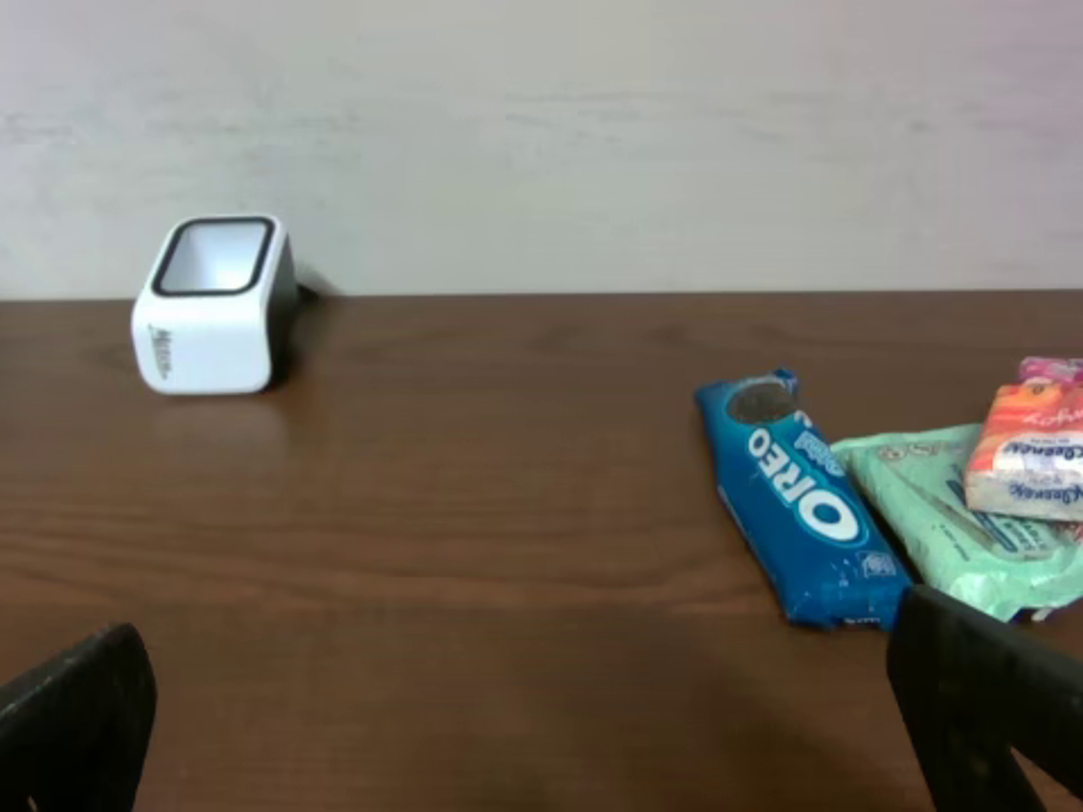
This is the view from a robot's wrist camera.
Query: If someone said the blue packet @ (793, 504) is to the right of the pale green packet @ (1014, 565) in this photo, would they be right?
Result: no
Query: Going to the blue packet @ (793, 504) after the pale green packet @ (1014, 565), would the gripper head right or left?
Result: left
